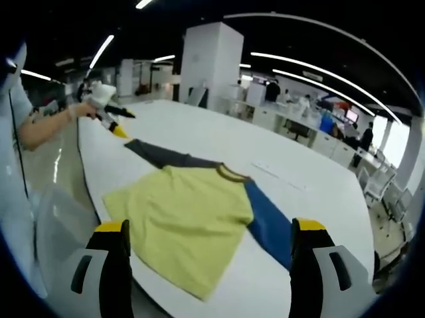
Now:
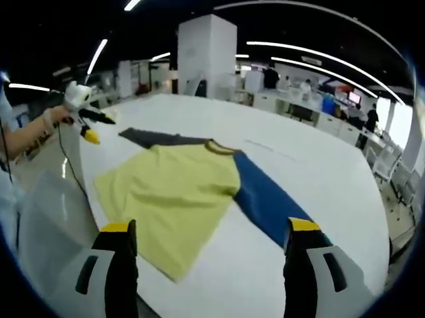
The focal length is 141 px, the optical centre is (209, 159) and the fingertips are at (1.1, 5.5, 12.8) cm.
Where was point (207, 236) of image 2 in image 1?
[226, 263]
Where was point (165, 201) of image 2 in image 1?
[185, 229]
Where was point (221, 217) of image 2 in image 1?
[237, 245]
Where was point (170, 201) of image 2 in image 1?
[190, 229]
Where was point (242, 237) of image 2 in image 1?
[256, 262]
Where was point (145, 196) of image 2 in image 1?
[165, 224]
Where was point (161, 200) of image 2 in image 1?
[181, 228]
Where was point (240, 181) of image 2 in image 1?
[252, 211]
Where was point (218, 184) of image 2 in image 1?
[234, 214]
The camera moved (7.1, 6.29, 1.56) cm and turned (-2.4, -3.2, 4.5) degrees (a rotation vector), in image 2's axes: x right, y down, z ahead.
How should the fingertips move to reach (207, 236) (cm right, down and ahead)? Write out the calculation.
In image 1: (226, 263)
Lens distortion: too large to triangulate
Depth by eye: about 22.7 cm
Right of the camera: about -0.5 cm
Down from the camera: about 13.8 cm
Offset = (right, down, depth) - fingertips = (-0.5, 13.8, 22.7) - (1.1, 5.5, 12.8) = (-1.6, 8.3, 9.9) cm
Between the fingers? no
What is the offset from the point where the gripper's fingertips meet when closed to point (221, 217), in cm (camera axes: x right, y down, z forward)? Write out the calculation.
In image 1: (237, 245)
Lens distortion: too large to triangulate
Depth by eye: about 26.1 cm
Right of the camera: about 2.3 cm
Down from the camera: about 11.4 cm
Offset = (right, down, depth) - fingertips = (2.3, 11.4, 26.1) - (1.1, 5.5, 12.8) = (1.2, 5.9, 13.3) cm
Between the fingers? no
